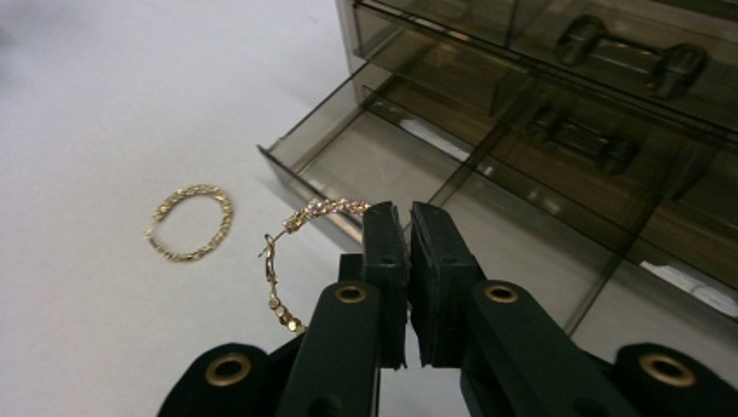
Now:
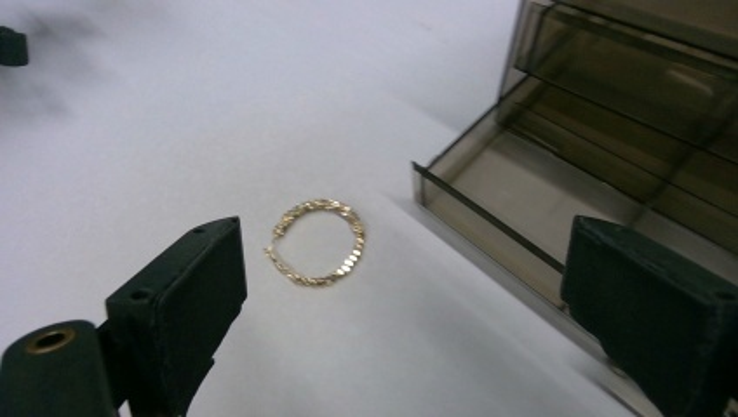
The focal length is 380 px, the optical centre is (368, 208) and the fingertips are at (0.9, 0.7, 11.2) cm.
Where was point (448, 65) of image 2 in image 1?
[329, 54]
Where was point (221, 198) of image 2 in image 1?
[112, 191]
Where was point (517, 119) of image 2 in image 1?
[375, 99]
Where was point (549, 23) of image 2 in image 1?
[368, 17]
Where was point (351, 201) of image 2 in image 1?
[226, 185]
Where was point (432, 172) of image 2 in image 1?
[273, 155]
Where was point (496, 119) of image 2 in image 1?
[357, 101]
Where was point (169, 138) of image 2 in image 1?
[71, 138]
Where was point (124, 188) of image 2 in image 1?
[25, 188]
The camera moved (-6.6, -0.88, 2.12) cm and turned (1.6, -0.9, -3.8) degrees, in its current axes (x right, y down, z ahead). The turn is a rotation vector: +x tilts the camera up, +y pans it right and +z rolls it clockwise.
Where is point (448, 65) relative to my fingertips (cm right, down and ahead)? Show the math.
In image 1: (329, 54)
Lens distortion: small
With the camera's turn undone = (329, 54) rotated by (-1.6, 0.9, 3.8) degrees = (345, 64)
Shift in x = 345 - 448 = -103 px
Pixels from centre = 345 - 368 = -23 px
Depth = (focal length * move right - pixels from centre * move ahead) / shift = (380 * (-6.6) - (-23) * 2.12) / (-103) = (-2508 - (-48.76)) / (-103) = -2459.24 / (-103) = 23.9 cm
Right of the camera = (x - centre x) * depth / focal length = (448 - 368) * 23.9 / 380 = 5.0 cm
Down from the camera = (y - centre y) * depth / focal length = (65 - 208) * 23.9 / 380 = -9.0 cm
Offset = (right, down, depth) - fingertips = (5.0, -9.0, 23.9) - (0.9, 0.7, 11.2) = (4.1, -9.7, 12.7) cm
Would closing now pinch that exact spot? no
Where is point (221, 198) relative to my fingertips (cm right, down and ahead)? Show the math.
In image 1: (112, 191)
Lens distortion: small
With the camera's turn undone = (112, 191) rotated by (-1.6, 0.9, 3.8) degrees = (122, 185)
Shift in x = 122 - 221 = -99 px
Pixels from centre = 122 - 368 = -246 px
Depth = (focal length * move right - pixels from centre * move ahead) / shift = (380 * (-6.6) - (-246) * 2.12) / (-99) = (-2508 - (-521.52)) / (-99) = -1986.48 / (-99) = 20.1 cm
Right of the camera = (x - centre x) * depth / focal length = (221 - 368) * 20.1 / 380 = -7.8 cm
Down from the camera = (y - centre y) * depth / focal length = (198 - 208) * 20.1 / 380 = -0.5 cm
Offset = (right, down, depth) - fingertips = (-7.8, -0.5, 20.1) - (0.9, 0.7, 11.2) = (-8.7, -1.2, 8.9) cm
Would closing now pinch that exact spot? no
